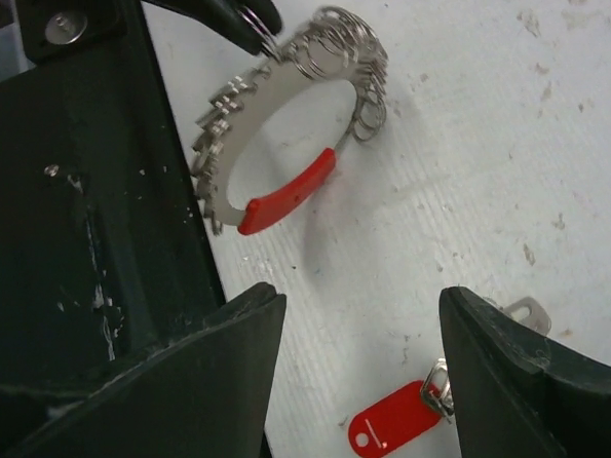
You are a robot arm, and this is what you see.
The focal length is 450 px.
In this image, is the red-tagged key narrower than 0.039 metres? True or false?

true

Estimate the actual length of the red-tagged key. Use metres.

roughly 0.040 metres

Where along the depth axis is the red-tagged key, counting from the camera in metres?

roughly 0.211 metres

